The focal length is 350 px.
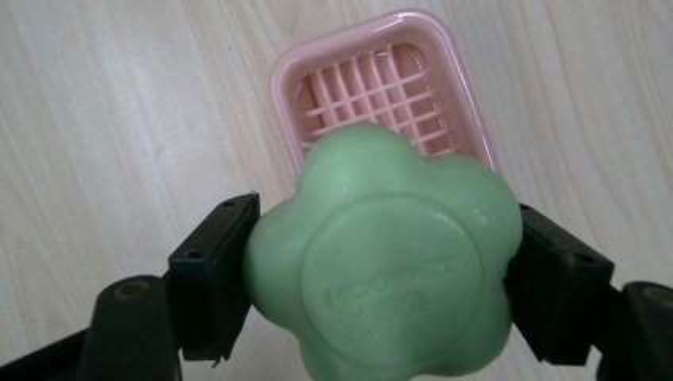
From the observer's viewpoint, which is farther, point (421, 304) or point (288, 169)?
point (288, 169)

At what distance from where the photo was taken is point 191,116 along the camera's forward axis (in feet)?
0.579

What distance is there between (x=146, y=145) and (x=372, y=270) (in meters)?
0.155

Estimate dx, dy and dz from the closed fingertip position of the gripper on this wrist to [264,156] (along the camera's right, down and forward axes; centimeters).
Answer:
(-4.6, -2.6, 6.6)

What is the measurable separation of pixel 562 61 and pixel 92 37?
0.803ft

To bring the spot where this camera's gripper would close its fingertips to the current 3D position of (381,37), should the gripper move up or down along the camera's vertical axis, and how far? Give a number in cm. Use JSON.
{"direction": "up", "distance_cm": 7.4}

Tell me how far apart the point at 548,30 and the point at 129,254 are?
249mm

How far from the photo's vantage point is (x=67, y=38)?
0.572 ft

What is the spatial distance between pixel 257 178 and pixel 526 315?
0.443ft

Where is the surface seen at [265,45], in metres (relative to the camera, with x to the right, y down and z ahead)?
(-0.036, -0.075, 0.176)

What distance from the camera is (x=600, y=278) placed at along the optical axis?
6.5 centimetres

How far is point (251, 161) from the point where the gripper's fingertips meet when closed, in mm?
87

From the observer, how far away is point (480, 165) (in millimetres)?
78

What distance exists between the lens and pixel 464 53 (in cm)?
17.9

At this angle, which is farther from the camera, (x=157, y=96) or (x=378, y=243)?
(x=157, y=96)

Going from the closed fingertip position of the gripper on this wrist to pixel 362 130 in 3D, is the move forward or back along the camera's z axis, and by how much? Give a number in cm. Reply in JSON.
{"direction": "back", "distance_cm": 3.8}

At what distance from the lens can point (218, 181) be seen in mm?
178

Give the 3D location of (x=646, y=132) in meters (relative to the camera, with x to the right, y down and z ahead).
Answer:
(0.168, -0.032, 0.184)

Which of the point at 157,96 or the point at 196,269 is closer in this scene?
the point at 196,269

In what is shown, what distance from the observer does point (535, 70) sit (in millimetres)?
181

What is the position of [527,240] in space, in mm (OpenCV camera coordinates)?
(44, 11, 78)

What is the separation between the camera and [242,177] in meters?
0.178

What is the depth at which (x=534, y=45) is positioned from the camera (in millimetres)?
180

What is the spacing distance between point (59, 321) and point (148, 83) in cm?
13.2

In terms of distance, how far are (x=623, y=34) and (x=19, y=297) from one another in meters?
0.344
